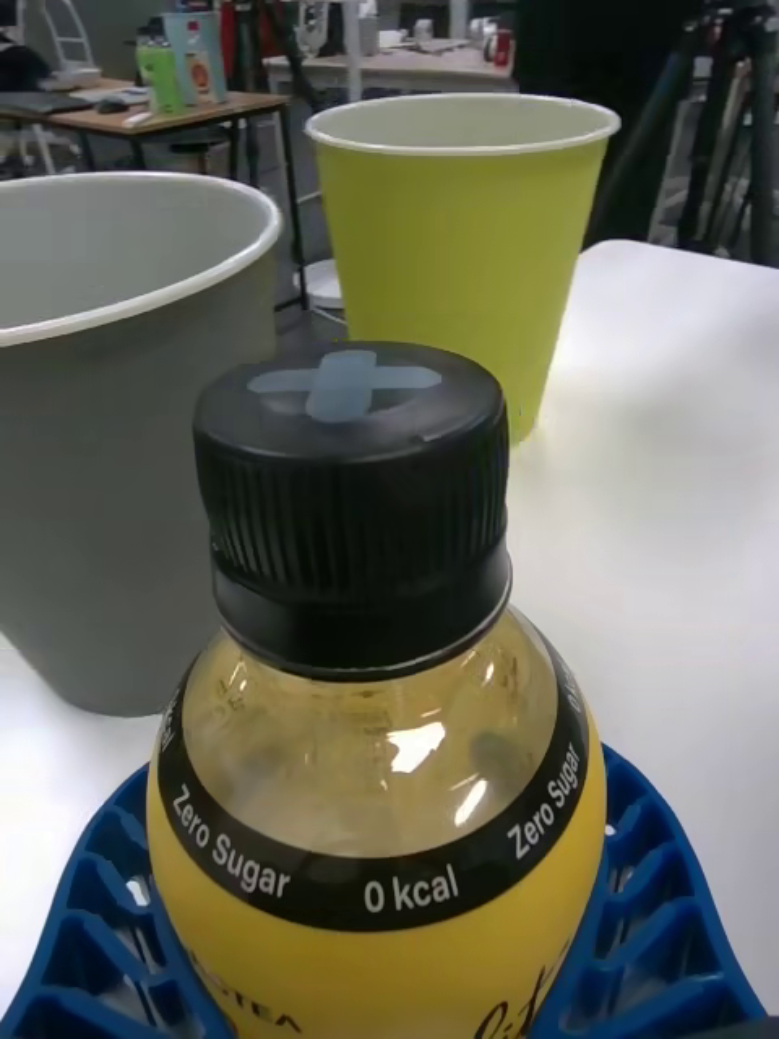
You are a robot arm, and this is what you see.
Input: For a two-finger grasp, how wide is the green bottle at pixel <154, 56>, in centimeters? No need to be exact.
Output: 11
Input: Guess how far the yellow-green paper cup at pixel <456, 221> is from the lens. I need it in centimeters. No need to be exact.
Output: 38
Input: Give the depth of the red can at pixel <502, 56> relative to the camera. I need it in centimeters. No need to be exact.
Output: 219
